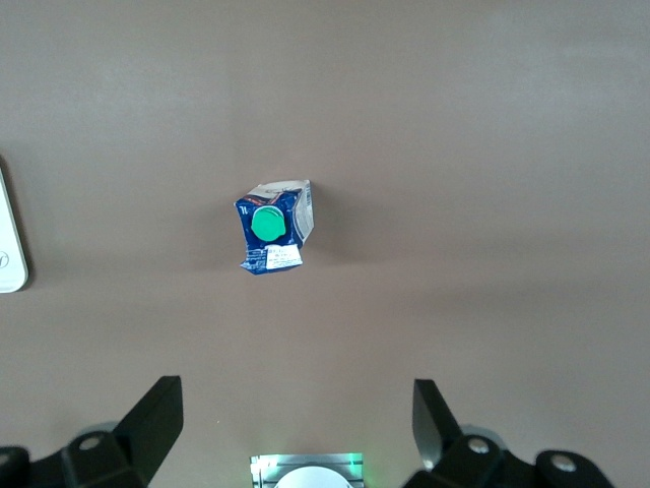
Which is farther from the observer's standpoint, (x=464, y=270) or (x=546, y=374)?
(x=546, y=374)

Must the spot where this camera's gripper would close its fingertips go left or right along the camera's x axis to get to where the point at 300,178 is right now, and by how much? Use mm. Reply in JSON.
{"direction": "left", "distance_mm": 29}

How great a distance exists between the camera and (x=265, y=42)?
0.522 meters

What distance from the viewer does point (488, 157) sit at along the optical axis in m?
0.557

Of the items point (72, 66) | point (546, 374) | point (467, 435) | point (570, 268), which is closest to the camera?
point (467, 435)

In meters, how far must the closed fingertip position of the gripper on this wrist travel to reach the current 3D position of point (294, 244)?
0.234

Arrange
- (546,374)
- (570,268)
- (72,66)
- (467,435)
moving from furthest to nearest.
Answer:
1. (546,374)
2. (570,268)
3. (72,66)
4. (467,435)

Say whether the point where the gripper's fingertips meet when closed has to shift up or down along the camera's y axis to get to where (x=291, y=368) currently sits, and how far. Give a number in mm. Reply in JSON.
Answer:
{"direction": "down", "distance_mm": 140}

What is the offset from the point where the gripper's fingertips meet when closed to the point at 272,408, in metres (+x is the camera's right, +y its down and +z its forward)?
(-0.081, 0.213, 0.493)

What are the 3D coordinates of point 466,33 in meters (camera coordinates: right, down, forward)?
(0.185, -0.283, 0.519)

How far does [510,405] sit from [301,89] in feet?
1.975

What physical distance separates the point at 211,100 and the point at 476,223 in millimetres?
417

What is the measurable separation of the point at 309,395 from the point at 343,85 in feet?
1.589

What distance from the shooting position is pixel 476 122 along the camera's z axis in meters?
0.546

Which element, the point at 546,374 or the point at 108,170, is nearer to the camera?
the point at 108,170

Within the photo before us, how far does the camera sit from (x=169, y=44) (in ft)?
1.712

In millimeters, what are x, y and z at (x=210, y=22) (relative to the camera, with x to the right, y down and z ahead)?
(-155, -295, 516)

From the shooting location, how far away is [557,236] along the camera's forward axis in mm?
585

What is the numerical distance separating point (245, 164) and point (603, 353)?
640mm

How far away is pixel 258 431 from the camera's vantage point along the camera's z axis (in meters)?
0.668

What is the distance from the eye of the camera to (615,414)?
0.658 metres

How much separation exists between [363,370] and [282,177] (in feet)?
1.093

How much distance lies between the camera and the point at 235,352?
24.87 inches

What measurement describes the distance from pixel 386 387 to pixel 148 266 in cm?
42.4

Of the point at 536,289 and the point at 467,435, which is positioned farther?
the point at 536,289

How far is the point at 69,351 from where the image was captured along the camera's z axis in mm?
631

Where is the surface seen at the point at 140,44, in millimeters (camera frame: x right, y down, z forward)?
(-250, -270, 522)
